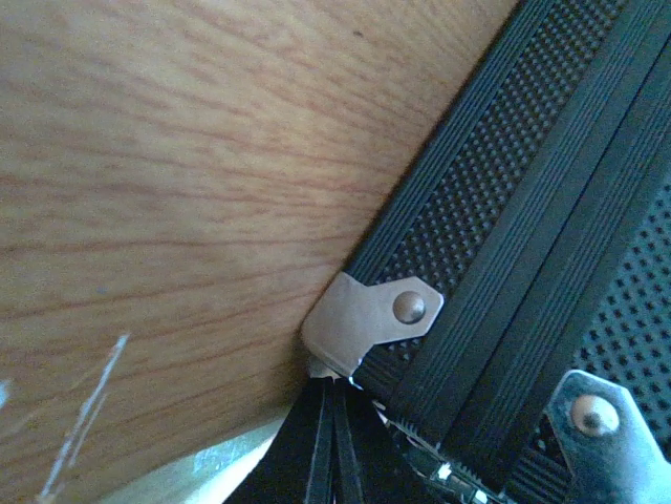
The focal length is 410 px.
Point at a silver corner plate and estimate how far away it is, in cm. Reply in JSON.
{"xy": [354, 317], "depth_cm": 7.4}
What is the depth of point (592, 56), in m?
0.082
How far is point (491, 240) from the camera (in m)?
0.072
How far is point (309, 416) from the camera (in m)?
0.072
